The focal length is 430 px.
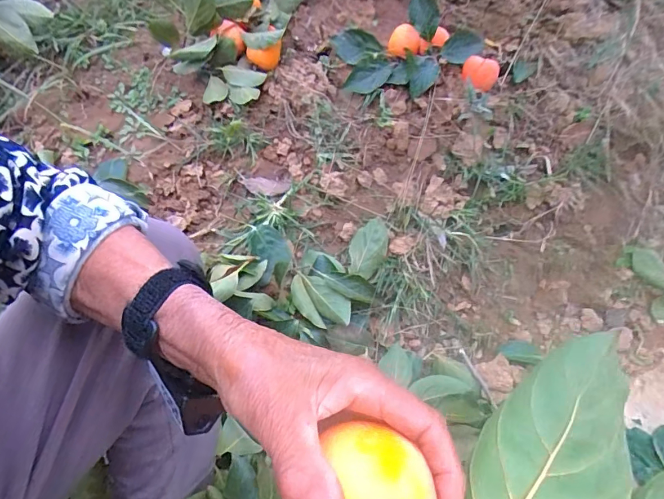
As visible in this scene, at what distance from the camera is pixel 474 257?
30.14 inches

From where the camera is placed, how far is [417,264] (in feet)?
2.440

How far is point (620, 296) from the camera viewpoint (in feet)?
2.511

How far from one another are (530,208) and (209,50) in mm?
667

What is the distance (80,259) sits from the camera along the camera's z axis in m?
0.259

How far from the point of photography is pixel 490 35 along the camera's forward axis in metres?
0.926

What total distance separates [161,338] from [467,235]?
2.064 feet

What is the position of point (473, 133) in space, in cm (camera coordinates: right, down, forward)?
(25.3, -20.5, 79.3)

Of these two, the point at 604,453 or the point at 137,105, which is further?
the point at 137,105

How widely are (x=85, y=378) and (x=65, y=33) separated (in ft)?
2.982

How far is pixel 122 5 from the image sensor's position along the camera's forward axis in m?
0.998

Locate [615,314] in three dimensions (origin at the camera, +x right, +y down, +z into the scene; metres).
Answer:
(0.490, 0.114, 0.757)

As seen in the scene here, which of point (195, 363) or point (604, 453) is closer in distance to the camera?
point (604, 453)

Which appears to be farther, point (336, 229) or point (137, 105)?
point (137, 105)

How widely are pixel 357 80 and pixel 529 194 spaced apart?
393mm

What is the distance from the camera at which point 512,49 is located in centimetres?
90.9

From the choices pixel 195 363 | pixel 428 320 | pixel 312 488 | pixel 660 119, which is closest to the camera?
pixel 312 488

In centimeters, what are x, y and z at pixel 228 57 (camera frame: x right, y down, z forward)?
(-20.7, -38.1, 87.2)

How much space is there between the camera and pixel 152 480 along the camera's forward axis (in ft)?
1.358

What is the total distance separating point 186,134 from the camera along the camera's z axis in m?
0.822

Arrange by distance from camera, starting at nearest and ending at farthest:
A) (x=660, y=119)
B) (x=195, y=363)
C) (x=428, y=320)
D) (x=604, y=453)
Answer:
(x=604, y=453) < (x=195, y=363) < (x=428, y=320) < (x=660, y=119)

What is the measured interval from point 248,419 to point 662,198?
92.0cm

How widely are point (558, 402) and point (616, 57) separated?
89.2 centimetres
